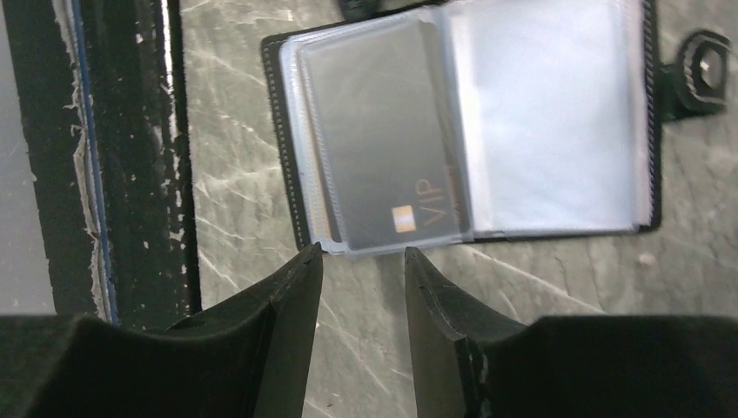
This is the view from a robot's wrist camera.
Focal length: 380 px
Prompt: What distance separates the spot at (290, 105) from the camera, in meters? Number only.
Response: 0.168

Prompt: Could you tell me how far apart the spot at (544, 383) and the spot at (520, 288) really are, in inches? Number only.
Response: 5.8

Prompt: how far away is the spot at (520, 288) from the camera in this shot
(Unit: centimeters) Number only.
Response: 16.9

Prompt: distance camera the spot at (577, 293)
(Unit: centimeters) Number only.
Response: 16.3

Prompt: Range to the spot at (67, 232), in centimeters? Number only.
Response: 24.3

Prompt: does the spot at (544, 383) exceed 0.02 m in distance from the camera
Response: yes

